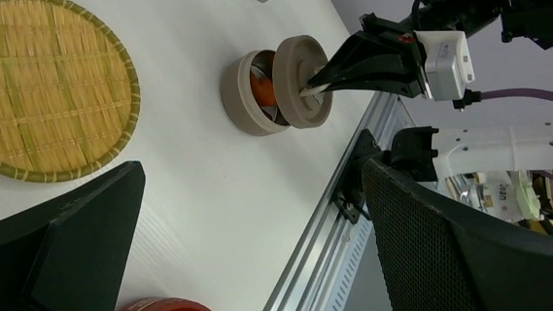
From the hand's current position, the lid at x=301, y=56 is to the right.
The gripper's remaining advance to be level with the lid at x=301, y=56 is 27.6 cm.
